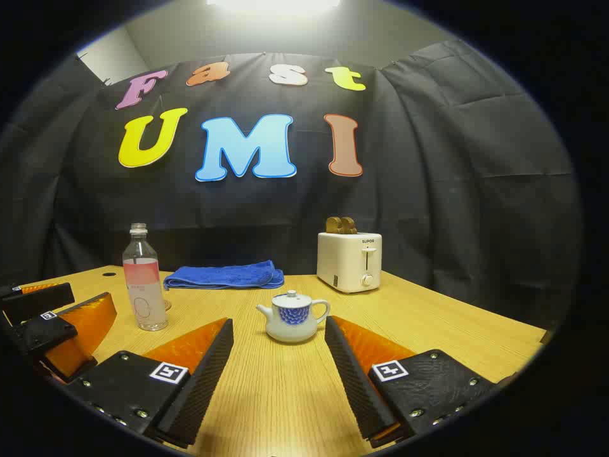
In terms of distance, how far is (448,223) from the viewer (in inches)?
25.14

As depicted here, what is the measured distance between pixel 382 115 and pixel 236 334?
1.096 meters

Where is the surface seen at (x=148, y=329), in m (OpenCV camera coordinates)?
(-0.248, 0.188, 0.215)

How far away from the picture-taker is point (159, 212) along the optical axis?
586 mm

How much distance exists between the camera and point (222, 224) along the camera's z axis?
63.9 centimetres

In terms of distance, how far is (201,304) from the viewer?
37.2 cm

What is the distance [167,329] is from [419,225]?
88.1 cm

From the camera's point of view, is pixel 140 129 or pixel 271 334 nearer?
pixel 271 334

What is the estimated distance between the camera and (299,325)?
25.5 centimetres

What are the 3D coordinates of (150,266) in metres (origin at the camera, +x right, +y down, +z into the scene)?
(-0.223, 0.062, 0.226)

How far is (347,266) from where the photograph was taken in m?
0.484

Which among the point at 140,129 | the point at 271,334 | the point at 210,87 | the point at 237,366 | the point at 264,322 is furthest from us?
the point at 210,87

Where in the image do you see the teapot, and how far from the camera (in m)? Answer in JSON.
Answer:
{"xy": [291, 317], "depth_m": 0.255}

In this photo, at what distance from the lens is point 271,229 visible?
67.7cm

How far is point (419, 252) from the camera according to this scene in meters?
0.728

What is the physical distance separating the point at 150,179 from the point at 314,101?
777 millimetres

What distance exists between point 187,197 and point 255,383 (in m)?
0.659

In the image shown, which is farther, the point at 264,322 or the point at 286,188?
the point at 286,188
